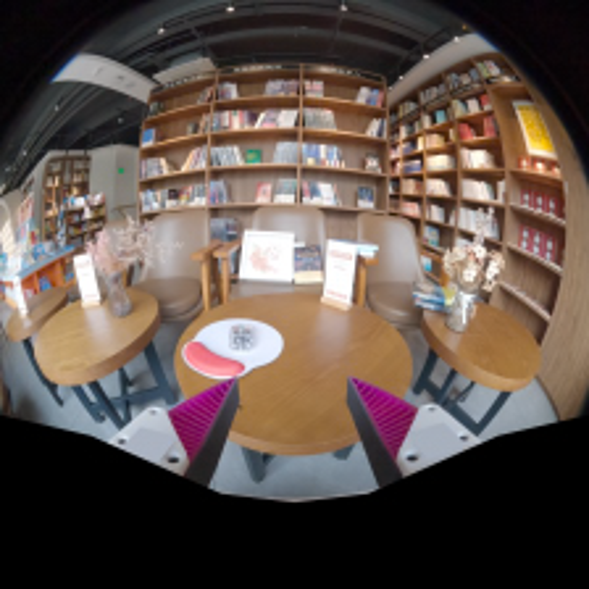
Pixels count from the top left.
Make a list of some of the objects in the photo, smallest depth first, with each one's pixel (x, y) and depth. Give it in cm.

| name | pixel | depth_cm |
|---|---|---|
| round wooden side table | [295, 403] | 39.8 |
| glass vase | [119, 303] | 60.0 |
| glass vase | [461, 311] | 60.4 |
| white sign stand | [340, 256] | 73.5 |
| beige leather chair | [180, 280] | 126.4 |
| book | [308, 269] | 127.4 |
| white framed picture | [269, 256] | 129.6 |
| beige leather chair | [390, 282] | 133.6 |
| beige leather chair | [306, 224] | 134.8 |
| book | [148, 138] | 162.2 |
| book | [253, 156] | 204.2 |
| book | [285, 190] | 204.8 |
| book | [364, 193] | 214.6 |
| book | [264, 190] | 225.0 |

